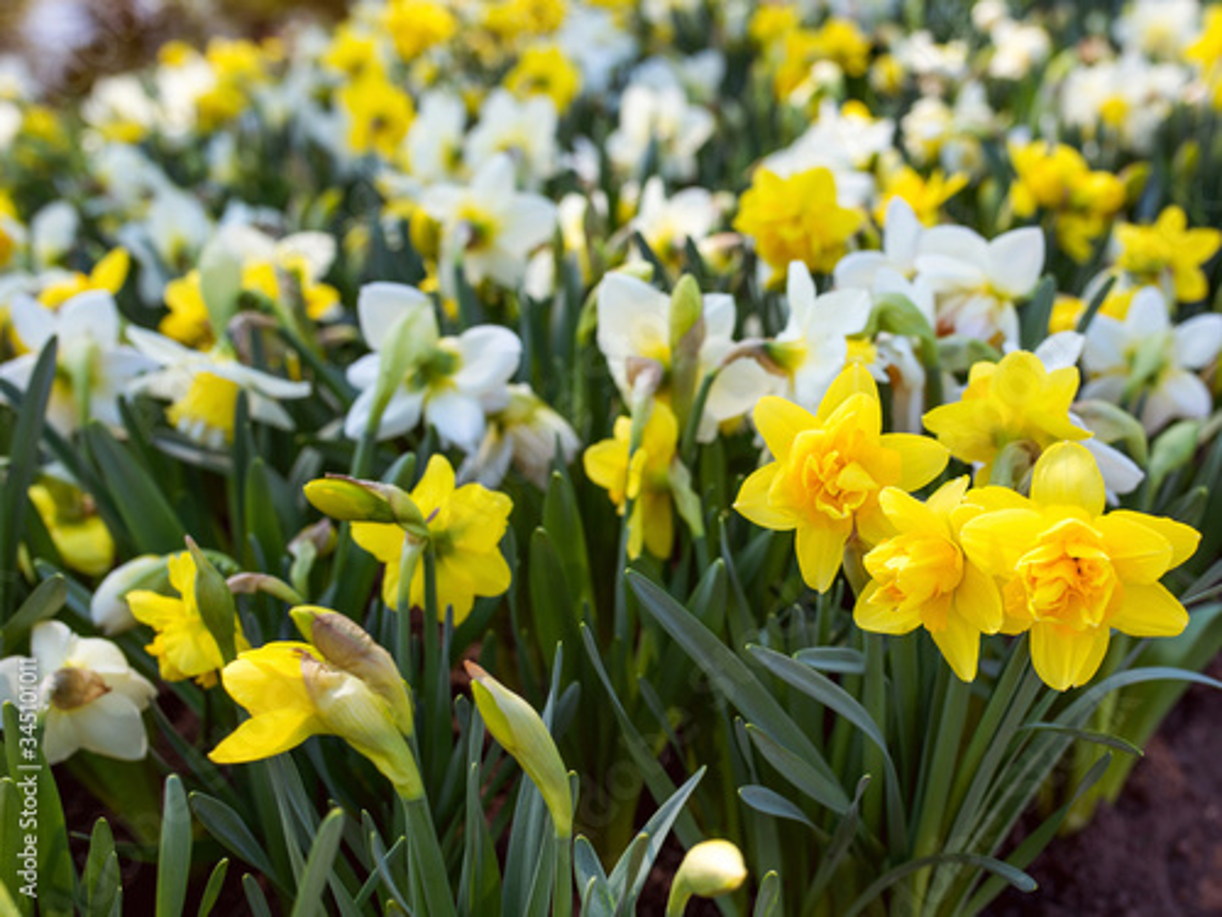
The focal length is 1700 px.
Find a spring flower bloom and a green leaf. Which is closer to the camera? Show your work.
Spring flower bloom: at (1076, 566), depth ~ 51.0 cm
Green leaf: at (736, 683), depth ~ 58.9 cm
Depths: 51.0 < 58.9
Closer: spring flower bloom
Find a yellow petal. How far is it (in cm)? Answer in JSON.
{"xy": [267, 737], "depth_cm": 52.4}
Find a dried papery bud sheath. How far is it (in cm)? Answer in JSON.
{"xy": [526, 744], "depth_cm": 51.5}
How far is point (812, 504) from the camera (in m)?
0.558
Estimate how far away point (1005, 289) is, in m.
0.740
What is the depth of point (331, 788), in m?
0.623
